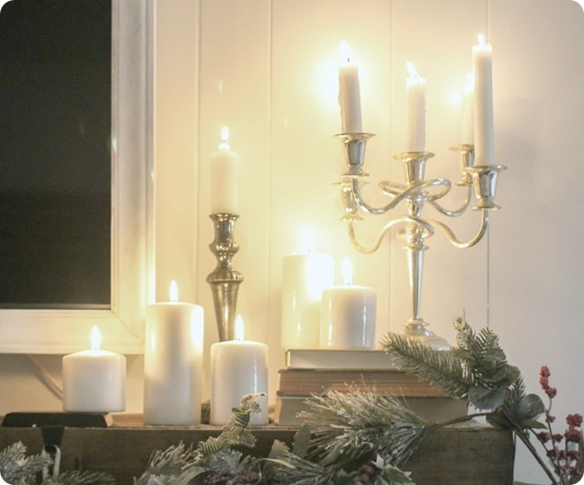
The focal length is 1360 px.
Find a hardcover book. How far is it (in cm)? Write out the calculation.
Position in the image: (338, 359)
Edges: (286, 358), (391, 360)
Span in pixels = sqrt((391 - 286)**2 + (360 - 358)**2) = 105 px
Real span ~ 13.7 cm
Distance = focal length * real span / span in pixels = 1360 * 13.7 / 105 = 177.4 cm
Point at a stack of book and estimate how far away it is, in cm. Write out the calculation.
Position in the image: (354, 376)
Edges: (280, 374), (465, 405)
Span in pixels = sqrt((465 - 280)**2 + (405 - 374)**2) = 188 px
Real span ~ 24.2 cm
Distance = focal length * real span / span in pixels = 1360 * 24.2 / 188 = 175.1 cm
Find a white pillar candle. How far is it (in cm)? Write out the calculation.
Position in the image: (172, 363)
Edges: (171, 424), (174, 283)
Span in pixels = sqrt((174 - 171)**2 + (424 - 283)**2) = 141 px
Real span ~ 18.1 cm
Distance = focal length * real span / span in pixels = 1360 * 18.1 / 141 = 174.6 cm
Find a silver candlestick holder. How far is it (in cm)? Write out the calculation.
Position in the image: (413, 211)
Edges: (374, 135), (449, 347)
Span in pixels = sqrt((449 - 374)**2 + (347 - 135)**2) = 225 px
Real span ~ 31.9 cm
Distance = focal length * real span / span in pixels = 1360 * 31.9 / 225 = 192.8 cm
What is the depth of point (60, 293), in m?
1.948
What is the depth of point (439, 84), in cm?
204.3
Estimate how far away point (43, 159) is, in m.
1.968
